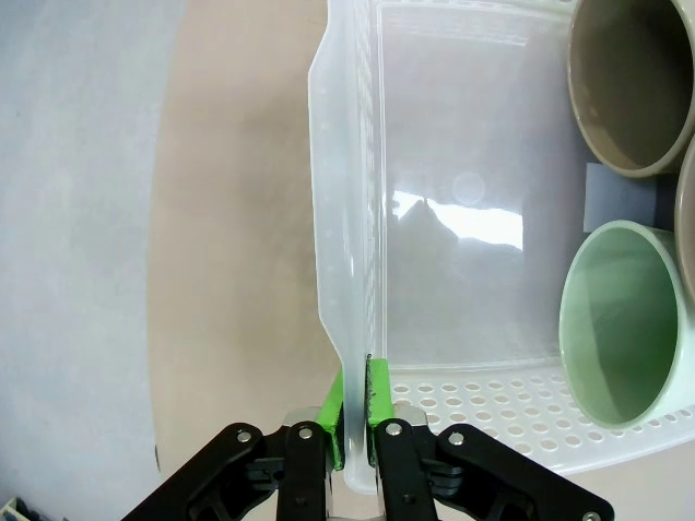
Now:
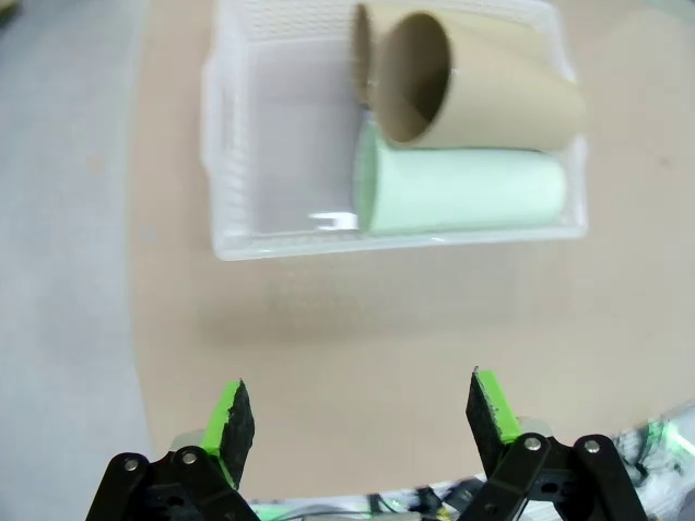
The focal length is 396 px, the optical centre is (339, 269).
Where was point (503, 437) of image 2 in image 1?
on the gripper
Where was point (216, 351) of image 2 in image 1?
hidden
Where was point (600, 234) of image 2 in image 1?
out of view
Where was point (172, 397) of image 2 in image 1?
hidden
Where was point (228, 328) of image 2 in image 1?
hidden
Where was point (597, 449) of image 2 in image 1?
on the gripper
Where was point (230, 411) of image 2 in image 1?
on the gripper
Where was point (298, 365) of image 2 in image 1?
hidden
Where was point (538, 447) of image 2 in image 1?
on the gripper
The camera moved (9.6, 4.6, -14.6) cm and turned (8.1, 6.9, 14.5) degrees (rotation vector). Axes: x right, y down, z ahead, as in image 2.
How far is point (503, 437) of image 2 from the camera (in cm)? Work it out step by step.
In image 1: it moves with the camera, so can't triangulate
Estimated depth ≈ 10.4 cm
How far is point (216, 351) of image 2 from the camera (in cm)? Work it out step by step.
In image 1: hidden, so can't triangulate
Estimated depth ≈ 33.6 cm
